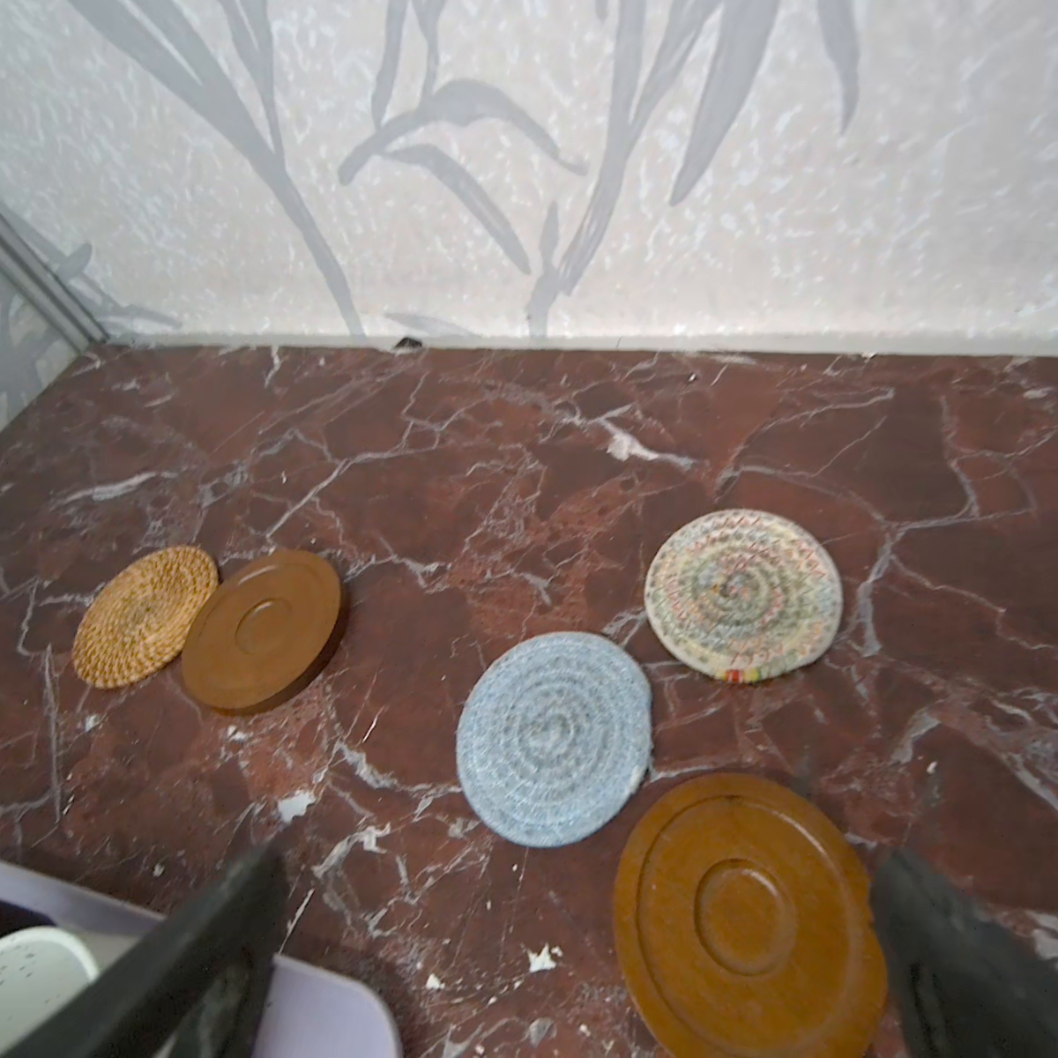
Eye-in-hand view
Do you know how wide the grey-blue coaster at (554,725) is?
0.104 meters.
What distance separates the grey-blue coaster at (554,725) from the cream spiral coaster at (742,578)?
0.132 meters.
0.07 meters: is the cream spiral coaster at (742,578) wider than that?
Yes.
